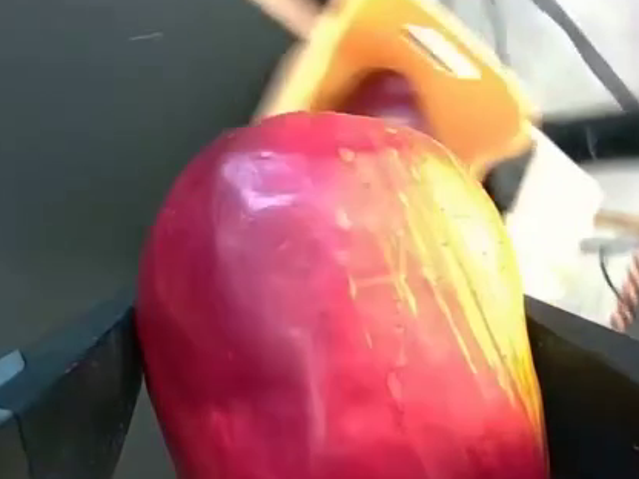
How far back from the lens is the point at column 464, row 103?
About 0.329 m.
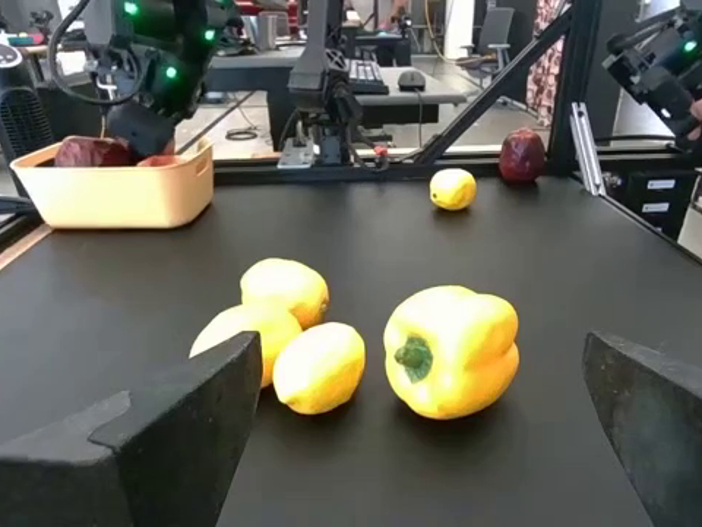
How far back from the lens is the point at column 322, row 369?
About 0.285 m.
